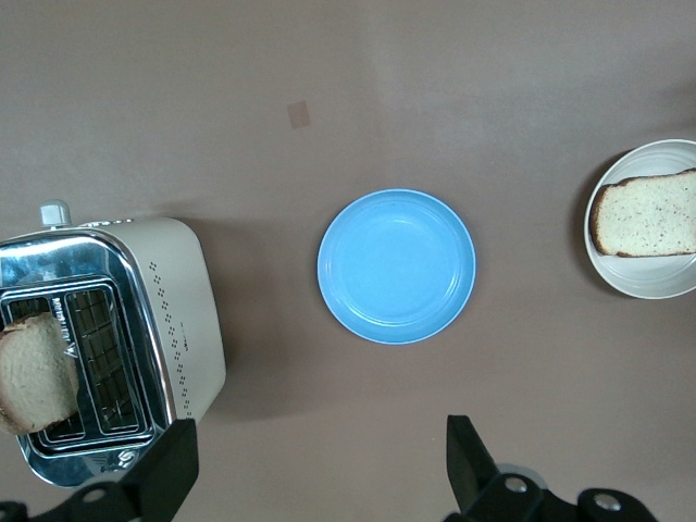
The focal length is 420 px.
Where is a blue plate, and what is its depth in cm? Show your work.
Position in the image: (397, 258)
Edge pixels: (318, 266), (474, 266)
Apparent size = 474 − 318 = 156 px
Actual size ≈ 19.8 cm
Depth = focal length × actual size / apparent size = 420 × 19.8 / 156 = 53.3 cm
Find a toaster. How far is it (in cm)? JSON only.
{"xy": [124, 283], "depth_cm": 37.1}
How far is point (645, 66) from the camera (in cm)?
51.0
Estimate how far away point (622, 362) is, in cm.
57.6
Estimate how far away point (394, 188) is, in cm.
51.8
